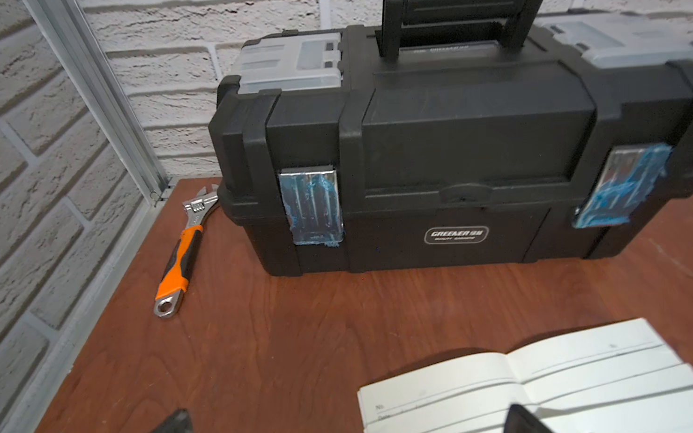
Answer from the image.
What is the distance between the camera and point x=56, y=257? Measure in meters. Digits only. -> 0.333
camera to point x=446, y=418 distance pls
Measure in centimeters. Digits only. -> 24.1
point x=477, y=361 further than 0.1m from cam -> yes
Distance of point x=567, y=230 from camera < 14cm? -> no
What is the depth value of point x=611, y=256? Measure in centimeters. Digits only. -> 33.8
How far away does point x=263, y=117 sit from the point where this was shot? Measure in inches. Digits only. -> 9.8
